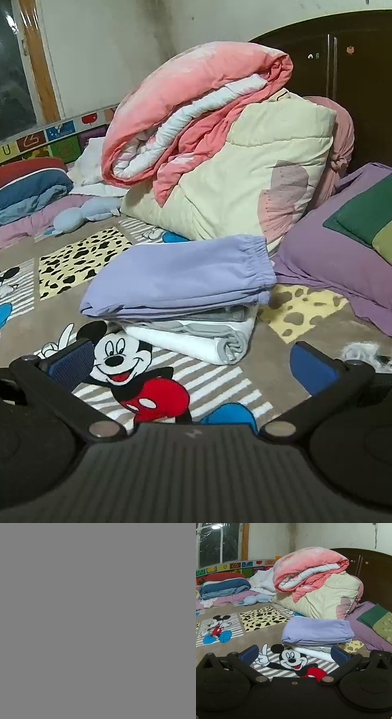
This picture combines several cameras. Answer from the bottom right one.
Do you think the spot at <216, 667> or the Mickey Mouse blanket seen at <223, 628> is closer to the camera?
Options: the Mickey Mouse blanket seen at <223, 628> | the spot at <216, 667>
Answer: the spot at <216, 667>
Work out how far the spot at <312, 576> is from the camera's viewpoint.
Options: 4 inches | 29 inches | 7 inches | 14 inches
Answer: 29 inches
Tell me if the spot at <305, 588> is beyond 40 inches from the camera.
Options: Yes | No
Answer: No
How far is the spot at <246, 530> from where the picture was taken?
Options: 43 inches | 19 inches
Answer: 43 inches
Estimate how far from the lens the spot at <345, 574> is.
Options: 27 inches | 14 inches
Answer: 27 inches
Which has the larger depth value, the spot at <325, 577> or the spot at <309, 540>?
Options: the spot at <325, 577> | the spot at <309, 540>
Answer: the spot at <309, 540>
